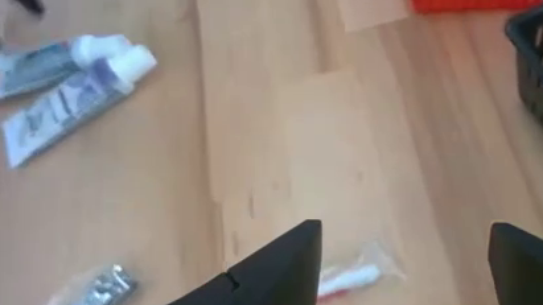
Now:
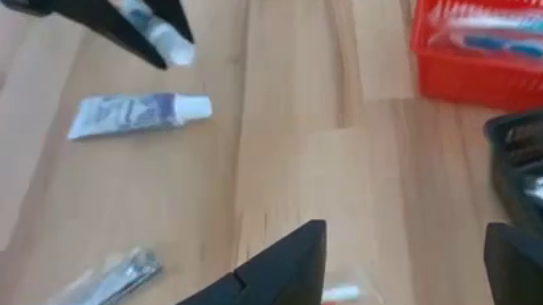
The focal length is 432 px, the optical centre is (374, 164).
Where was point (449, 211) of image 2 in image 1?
[476, 150]
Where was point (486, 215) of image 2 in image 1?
[526, 149]
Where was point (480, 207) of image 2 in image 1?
[516, 140]
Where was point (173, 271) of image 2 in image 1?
[151, 284]
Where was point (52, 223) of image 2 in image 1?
[5, 251]
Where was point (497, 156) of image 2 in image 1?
[525, 64]
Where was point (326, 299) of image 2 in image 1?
[338, 287]
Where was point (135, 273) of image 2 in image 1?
[107, 295]
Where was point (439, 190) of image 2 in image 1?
[458, 126]
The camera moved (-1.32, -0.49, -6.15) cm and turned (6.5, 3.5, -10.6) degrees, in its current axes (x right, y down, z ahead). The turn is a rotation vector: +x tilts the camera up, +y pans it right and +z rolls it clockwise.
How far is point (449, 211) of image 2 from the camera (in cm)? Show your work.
Match in image 1: (476, 150)
Lens distortion: small
Without the rotation = (476, 150) rotated by (-6.5, -3.5, 10.6) degrees = (445, 215)
Shift in x = 445 − 449 = -4 px, too small to triangulate
Depth ≈ 29.1 cm
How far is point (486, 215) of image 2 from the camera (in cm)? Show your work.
Match in image 1: (526, 149)
Lens distortion: small
Without the rotation = (526, 149) rotated by (-6.5, -3.5, 10.6) degrees = (494, 223)
Shift in x = 494 − 486 = 8 px, too small to triangulate
Depth ≈ 29.1 cm
